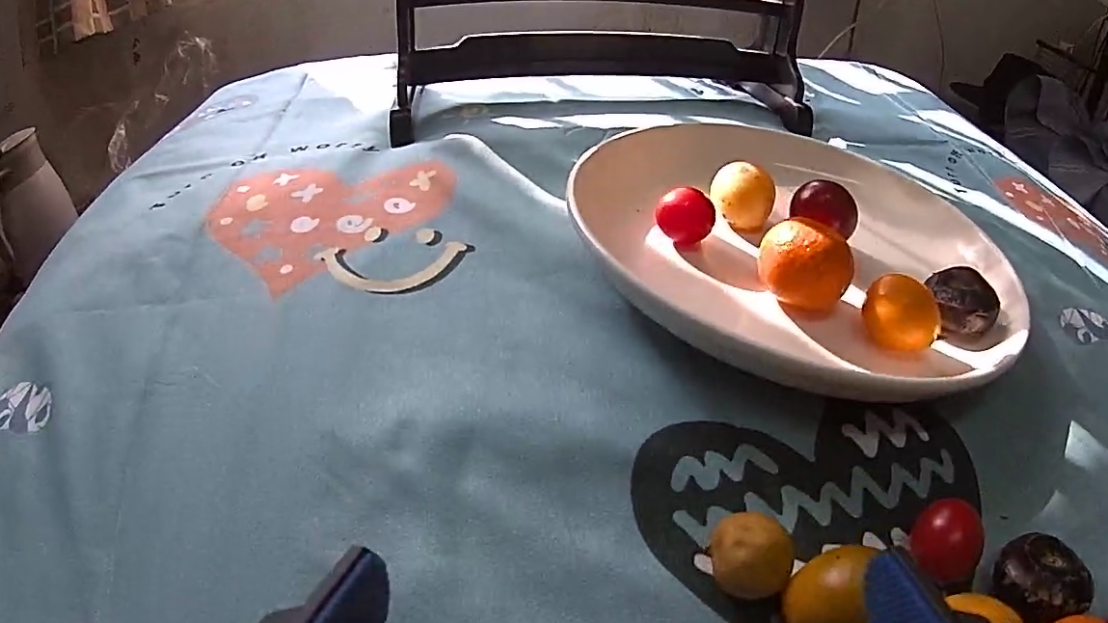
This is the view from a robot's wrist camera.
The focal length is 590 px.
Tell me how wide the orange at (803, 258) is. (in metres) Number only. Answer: 0.044
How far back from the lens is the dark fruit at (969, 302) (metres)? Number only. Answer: 0.258
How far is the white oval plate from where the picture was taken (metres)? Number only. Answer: 0.276
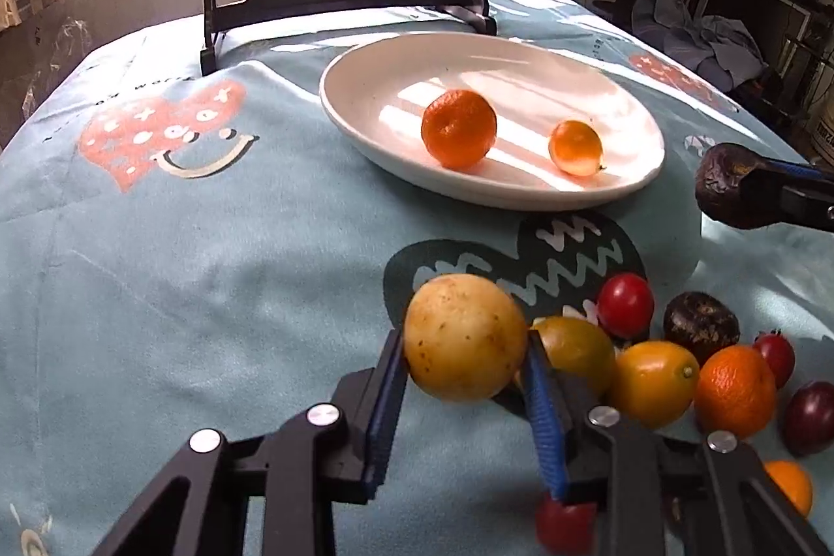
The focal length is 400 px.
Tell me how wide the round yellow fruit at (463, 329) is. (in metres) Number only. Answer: 0.034
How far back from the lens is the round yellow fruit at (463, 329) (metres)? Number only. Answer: 0.102
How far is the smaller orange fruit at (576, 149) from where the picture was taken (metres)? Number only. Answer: 0.238
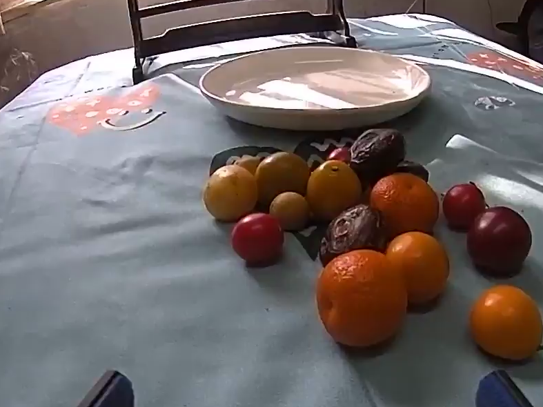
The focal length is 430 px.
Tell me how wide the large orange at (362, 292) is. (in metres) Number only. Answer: 0.041
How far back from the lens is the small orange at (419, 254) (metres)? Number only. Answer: 0.208
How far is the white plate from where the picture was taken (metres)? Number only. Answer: 0.480
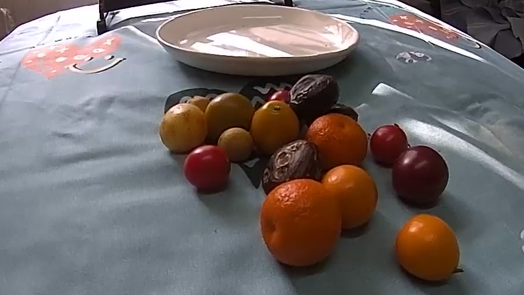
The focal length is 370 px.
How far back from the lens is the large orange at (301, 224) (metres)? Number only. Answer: 0.177
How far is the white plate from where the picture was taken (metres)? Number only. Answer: 0.466
